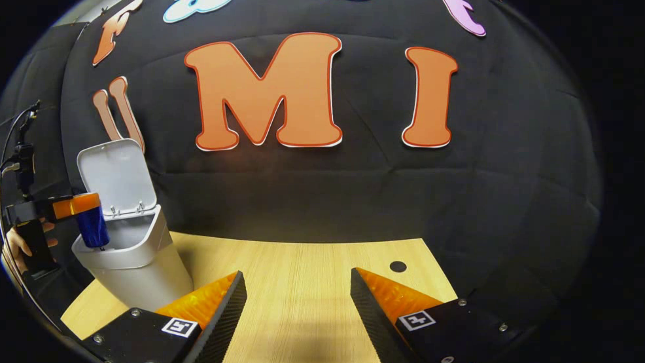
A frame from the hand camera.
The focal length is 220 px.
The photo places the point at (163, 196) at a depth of 550 millimetres.
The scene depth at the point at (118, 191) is 322 millimetres.
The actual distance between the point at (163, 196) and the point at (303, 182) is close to 466 millimetres.
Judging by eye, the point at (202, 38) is 332 millimetres from the camera.
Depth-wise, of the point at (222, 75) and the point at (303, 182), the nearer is the point at (222, 75).
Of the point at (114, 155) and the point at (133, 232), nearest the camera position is the point at (114, 155).
